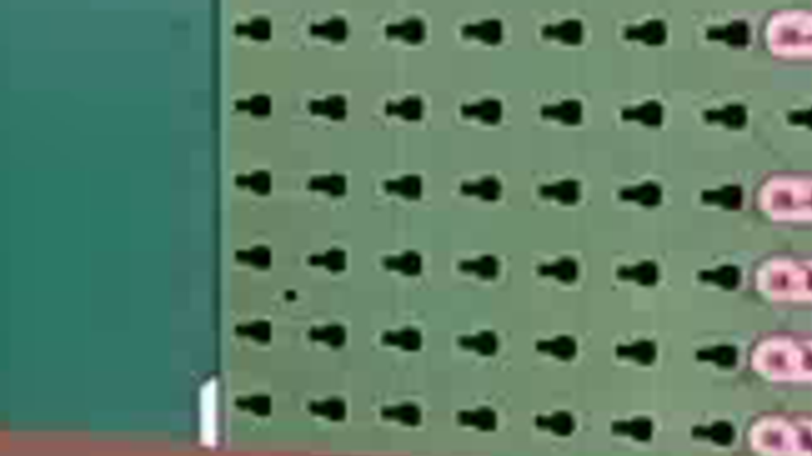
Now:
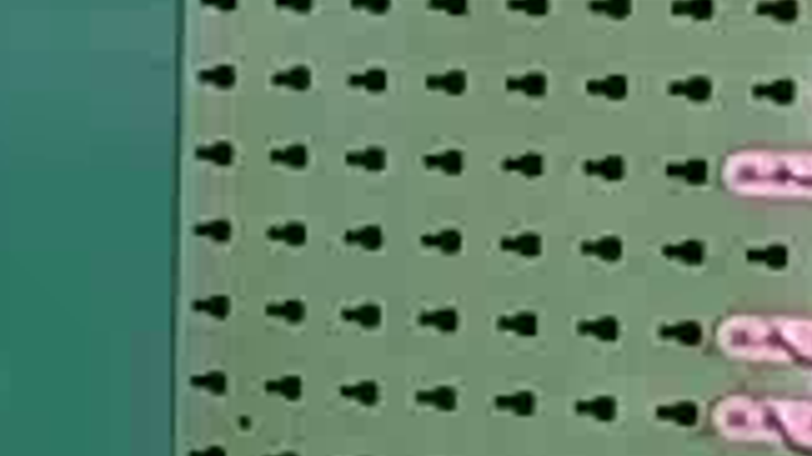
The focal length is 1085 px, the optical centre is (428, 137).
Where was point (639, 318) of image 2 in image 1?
[681, 183]
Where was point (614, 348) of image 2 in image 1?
[656, 213]
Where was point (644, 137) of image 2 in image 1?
[684, 1]
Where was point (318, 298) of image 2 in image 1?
[360, 171]
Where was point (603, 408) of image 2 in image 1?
[647, 273]
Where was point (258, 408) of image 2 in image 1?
[302, 282]
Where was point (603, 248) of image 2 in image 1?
[645, 113]
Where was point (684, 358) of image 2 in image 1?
[726, 222]
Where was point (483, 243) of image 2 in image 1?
[524, 111]
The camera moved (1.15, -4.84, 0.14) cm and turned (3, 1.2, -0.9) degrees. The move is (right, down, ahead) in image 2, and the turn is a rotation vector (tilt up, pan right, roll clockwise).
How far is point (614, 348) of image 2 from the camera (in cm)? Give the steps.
In image 1: (656, 213)
Lens distortion: small
Without the rotation = (656, 213) rotated by (-3, -1.2, 0.9) degrees = (632, 273)
Disparity in y = 273 - 348 = -75 px
Pixels from centre = 273 - 137 = 136 px
Depth = (focal length × move down - pixels from centre × move ahead) / disparity = (1085 × (-4.84) - 136 × 0.14) / (-75) = (-5251.4 - 19.04) / (-75) = -5270.44 / (-75) = 70.3 cm
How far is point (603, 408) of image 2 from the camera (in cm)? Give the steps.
In image 1: (647, 273)
Lens distortion: small
Without the rotation = (647, 273) rotated by (-3, -1.2, 0.9) degrees = (622, 334)
Disparity in y = 334 - 408 = -74 px
Pixels from centre = 334 - 137 = 197 px
Depth = (focal length × move down - pixels from centre × move ahead) / disparity = (1085 × (-4.84) - 197 × 0.14) / (-74) = (-5251.4 - 27.58) / (-74) = -5278.98 / (-74) = 71.3 cm
